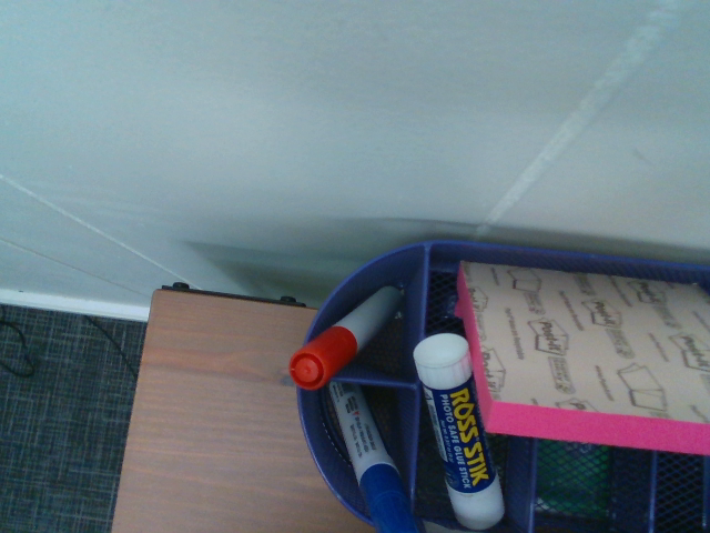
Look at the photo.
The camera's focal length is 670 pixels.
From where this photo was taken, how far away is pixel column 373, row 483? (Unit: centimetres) 23.8 cm
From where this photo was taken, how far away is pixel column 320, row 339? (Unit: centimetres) 23.6 cm
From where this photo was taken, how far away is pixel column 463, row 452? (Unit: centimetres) 23.9 cm
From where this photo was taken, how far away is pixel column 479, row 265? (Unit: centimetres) 27.5 cm
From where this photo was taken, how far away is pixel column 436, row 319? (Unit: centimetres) 28.5 cm
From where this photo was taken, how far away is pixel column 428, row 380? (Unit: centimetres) 23.1 cm
